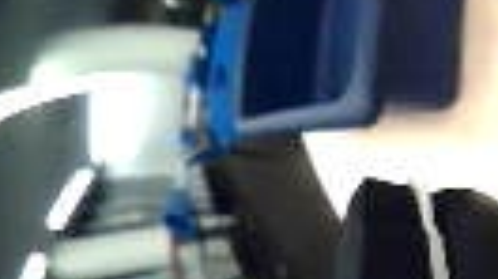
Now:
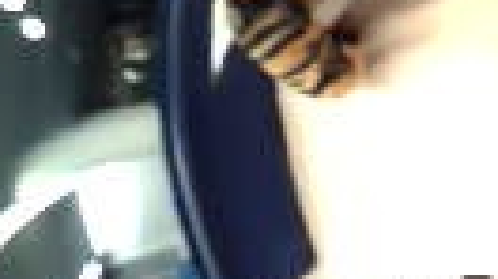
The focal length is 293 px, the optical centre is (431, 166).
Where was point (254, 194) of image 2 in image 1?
out of view
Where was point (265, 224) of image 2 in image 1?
[442, 23]
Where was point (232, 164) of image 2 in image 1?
out of view
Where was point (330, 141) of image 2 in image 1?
out of view
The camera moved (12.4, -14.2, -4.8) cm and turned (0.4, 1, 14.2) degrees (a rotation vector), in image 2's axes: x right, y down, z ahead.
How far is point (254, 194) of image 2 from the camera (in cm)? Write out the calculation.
Match in image 1: out of view, so can't triangulate
Depth ≈ 22.4 cm
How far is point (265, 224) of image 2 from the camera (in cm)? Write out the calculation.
Match in image 1: (442, 23)
Lens distortion: too large to triangulate
Depth ≈ 23.0 cm
